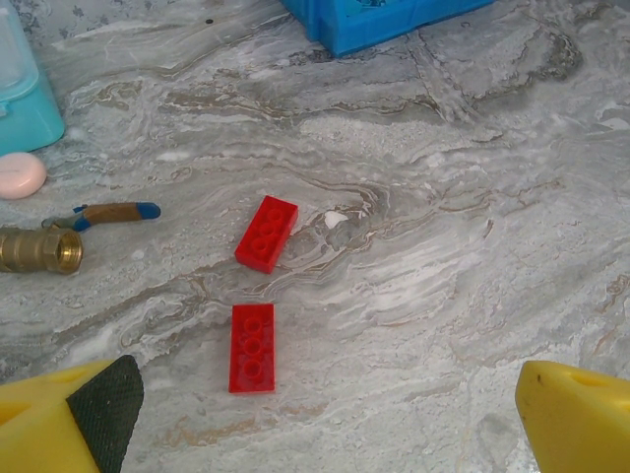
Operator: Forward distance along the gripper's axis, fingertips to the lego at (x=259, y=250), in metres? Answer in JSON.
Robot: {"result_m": 0.217}
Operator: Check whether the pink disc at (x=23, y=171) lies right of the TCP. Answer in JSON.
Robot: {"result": false}
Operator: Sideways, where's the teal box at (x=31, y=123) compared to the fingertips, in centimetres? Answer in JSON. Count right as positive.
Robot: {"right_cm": -28.0}
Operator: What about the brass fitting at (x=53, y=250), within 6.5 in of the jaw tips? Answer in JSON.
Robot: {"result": false}
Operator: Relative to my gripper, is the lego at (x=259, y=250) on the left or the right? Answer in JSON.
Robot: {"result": "left"}
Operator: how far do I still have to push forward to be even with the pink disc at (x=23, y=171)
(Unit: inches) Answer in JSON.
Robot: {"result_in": 10.8}
